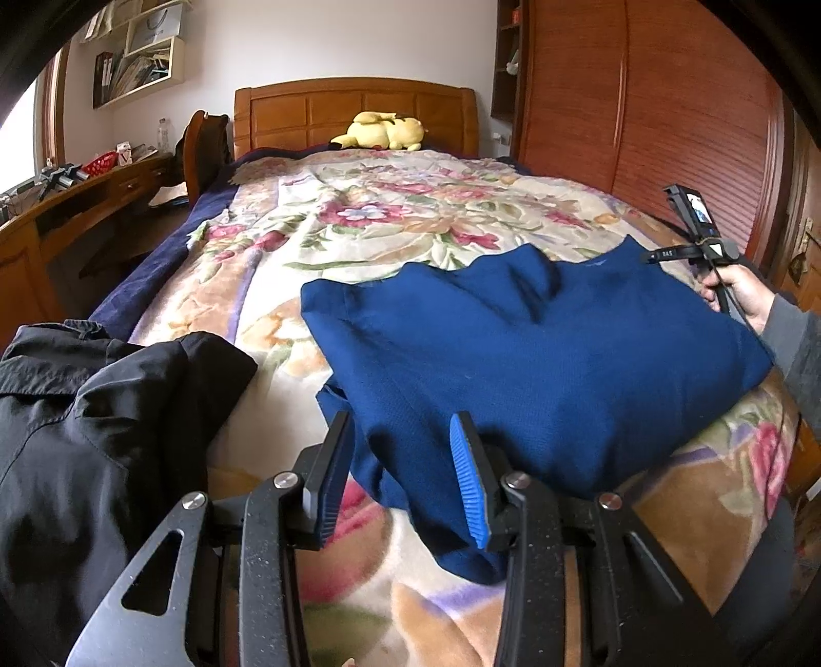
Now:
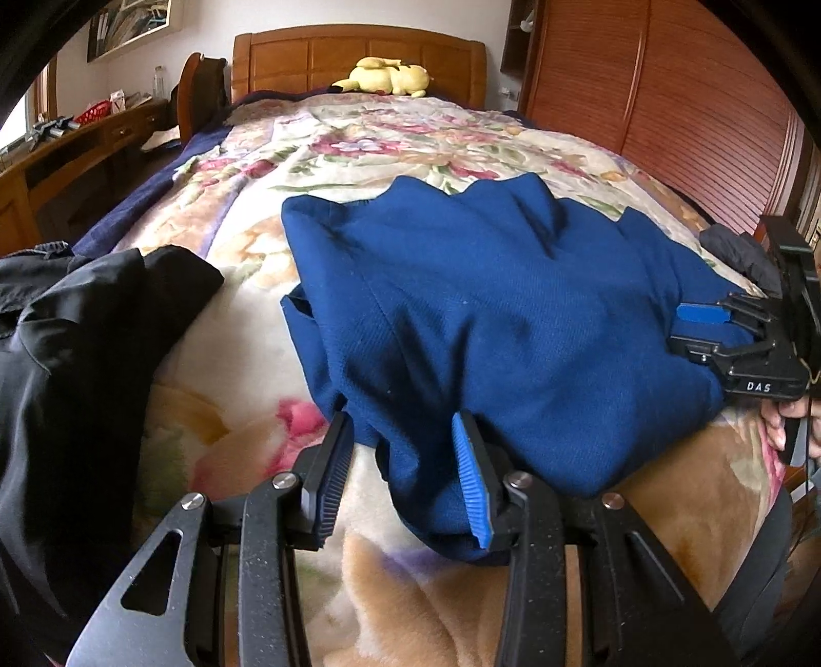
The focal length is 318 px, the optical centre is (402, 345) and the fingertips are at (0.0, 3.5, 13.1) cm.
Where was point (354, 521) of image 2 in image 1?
[397, 574]
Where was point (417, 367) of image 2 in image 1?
[439, 443]
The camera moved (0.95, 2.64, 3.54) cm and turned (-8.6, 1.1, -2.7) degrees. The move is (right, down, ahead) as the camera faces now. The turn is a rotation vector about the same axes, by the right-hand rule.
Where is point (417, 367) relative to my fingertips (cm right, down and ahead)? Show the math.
Same point in image 1: (439, 443)
Lens distortion: too large to triangulate
Estimated depth ≈ 11.9 cm
Right of the camera = (x − centre x) × depth ÷ focal length = (417 − 402) × 11.9 ÷ 318 = 0.6 cm
Down from the camera = (y − centre y) × depth ÷ focal length = (367 − 345) × 11.9 ÷ 318 = 0.8 cm
Offset = (right, down, depth) − fingertips = (0.6, 0.8, 11.9) − (0.0, 3.5, 13.1) = (0.6, -2.7, -1.2) cm
If I closed now, would that point be between the fingertips? no
